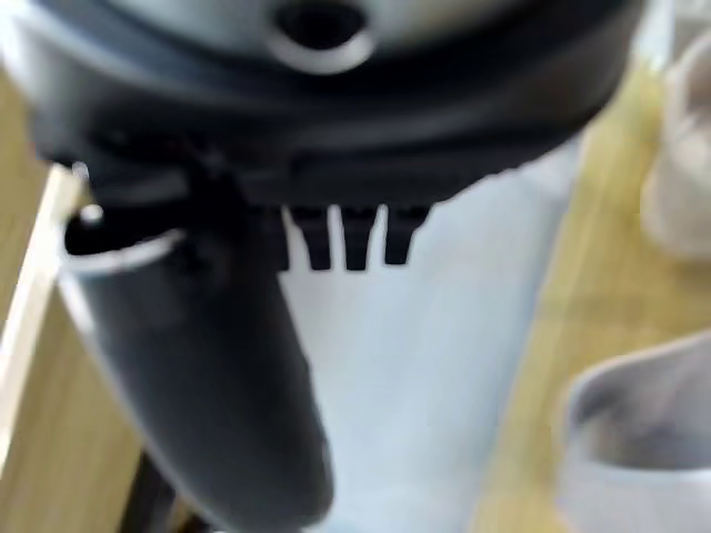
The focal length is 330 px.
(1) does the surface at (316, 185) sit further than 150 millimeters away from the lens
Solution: No.
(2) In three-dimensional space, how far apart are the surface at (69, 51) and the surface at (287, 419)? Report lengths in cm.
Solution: About 7.6 centimeters.
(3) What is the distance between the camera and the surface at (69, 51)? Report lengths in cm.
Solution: About 4.2 centimeters.
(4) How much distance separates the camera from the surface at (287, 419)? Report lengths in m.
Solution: About 0.079 meters.
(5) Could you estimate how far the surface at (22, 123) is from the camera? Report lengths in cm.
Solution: About 36.3 centimeters.
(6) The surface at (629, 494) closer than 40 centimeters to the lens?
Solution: Yes.
